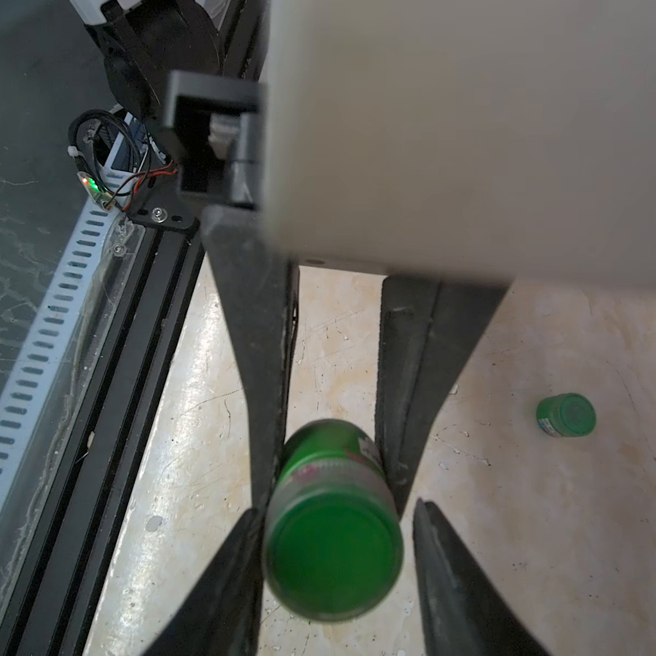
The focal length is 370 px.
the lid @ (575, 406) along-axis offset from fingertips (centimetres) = 18.4
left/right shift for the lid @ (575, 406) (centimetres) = 19.8 right
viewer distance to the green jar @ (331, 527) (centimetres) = 8.3
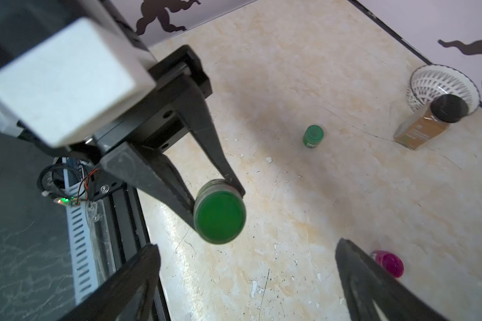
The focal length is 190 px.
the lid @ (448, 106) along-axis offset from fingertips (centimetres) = 22.8
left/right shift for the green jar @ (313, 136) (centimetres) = 12.5 right
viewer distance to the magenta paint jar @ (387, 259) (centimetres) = 28.8
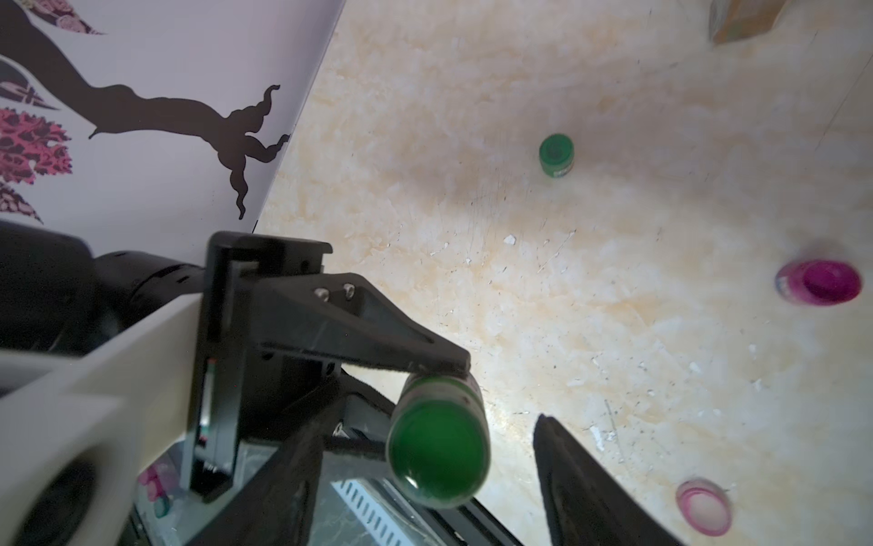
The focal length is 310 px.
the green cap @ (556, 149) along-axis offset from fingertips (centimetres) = 26.8
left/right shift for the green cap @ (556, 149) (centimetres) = 13.1 right
